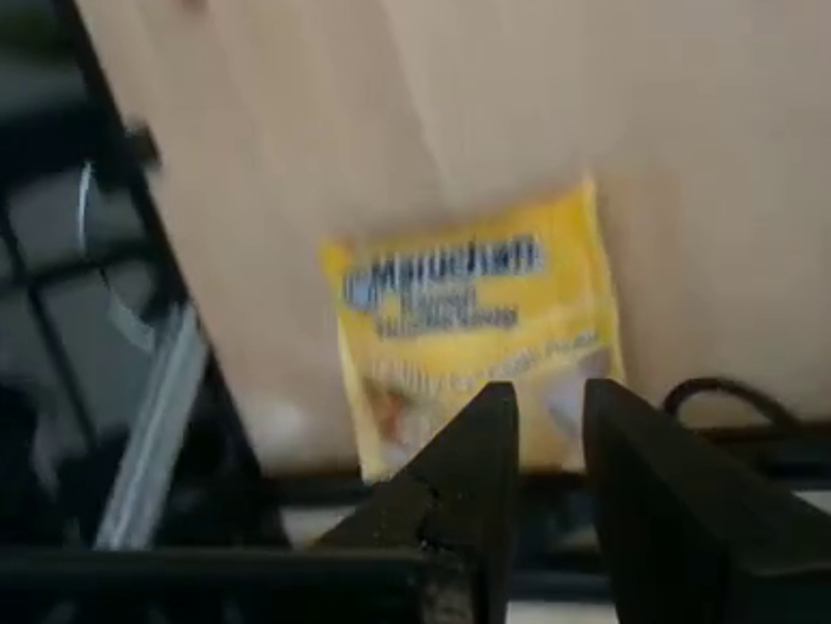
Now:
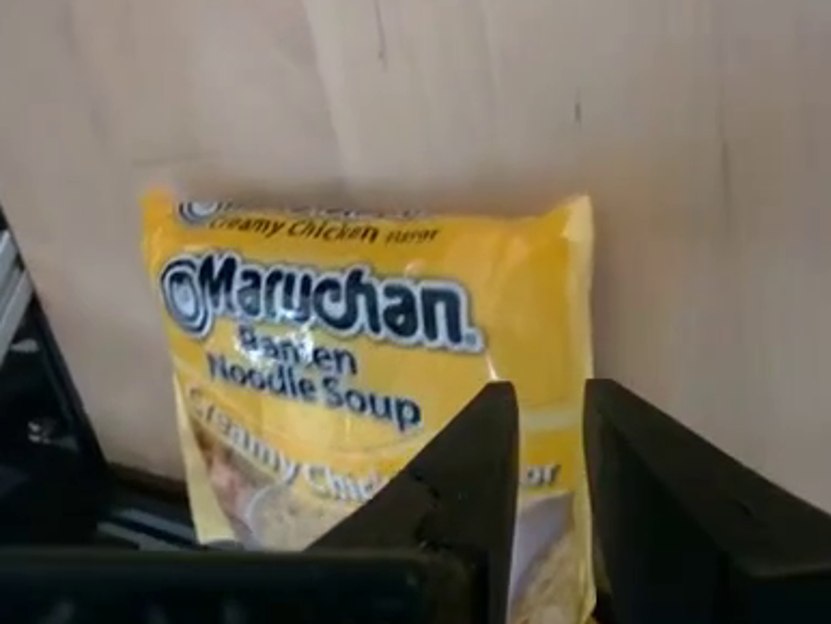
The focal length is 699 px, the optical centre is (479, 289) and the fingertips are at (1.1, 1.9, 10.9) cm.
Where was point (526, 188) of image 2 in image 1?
[555, 187]
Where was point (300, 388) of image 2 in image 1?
[441, 324]
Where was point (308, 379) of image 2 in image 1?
[446, 317]
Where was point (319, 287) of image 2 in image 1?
[451, 256]
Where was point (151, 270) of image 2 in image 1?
[335, 280]
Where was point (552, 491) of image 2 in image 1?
[596, 345]
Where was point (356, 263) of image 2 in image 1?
[470, 238]
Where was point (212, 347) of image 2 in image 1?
[381, 315]
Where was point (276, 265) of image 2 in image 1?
[422, 251]
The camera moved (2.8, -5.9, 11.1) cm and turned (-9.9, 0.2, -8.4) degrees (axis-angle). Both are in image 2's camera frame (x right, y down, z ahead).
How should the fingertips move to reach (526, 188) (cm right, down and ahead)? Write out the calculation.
Same point in image 1: (555, 187)
Lens distortion: small
With the camera's turn undone = (555, 187) rotated by (9.9, -0.2, 8.4) degrees = (579, 72)
Disparity in y = 72 - 188 = -116 px
Pixels from centre = 72 - 289 = -217 px
Depth = (focal length × move down - pixels from centre × move ahead) / disparity = (699 × (-5.9) - (-217) × 11.1) / (-116) = (-4124.1 - (-2408.7)) / (-116) = -1715.4 / (-116) = 14.8 cm
Right of the camera = (x - centre x) × depth / focal length = (526 - 479) × 14.8 / 699 = 1.0 cm
Down from the camera = (y - centre y) × depth / focal length = (188 - 289) × 14.8 / 699 = -2.1 cm
From the fingertips = (right, down, depth) - fingertips = (1.0, -2.1, 14.8) - (1.1, 1.9, 10.9) = (-0.1, -4.0, 3.9) cm
Between the fingers? no
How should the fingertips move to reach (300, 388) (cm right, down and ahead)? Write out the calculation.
Same point in image 1: (441, 324)
Lens distortion: small
With the camera's turn undone = (441, 324) rotated by (9.9, -0.2, 8.4) degrees = (442, 197)
Disparity in y = 197 - 388 = -191 px
Pixels from centre = 197 - 289 = -92 px
Depth = (focal length × move down - pixels from centre × move ahead) / disparity = (699 × (-5.9) - (-92) × 11.1) / (-191) = (-4124.1 - (-1021.2)) / (-191) = -3102.9 / (-191) = 16.2 cm
Right of the camera = (x - centre x) × depth / focal length = (300 - 479) × 16.2 / 699 = -4.1 cm
Down from the camera = (y - centre y) × depth / focal length = (388 - 289) × 16.2 / 699 = 2.3 cm
From the fingertips = (right, down, depth) - fingertips = (-4.1, 2.3, 16.2) - (1.1, 1.9, 10.9) = (-5.2, 0.4, 5.3) cm
Between the fingers? no
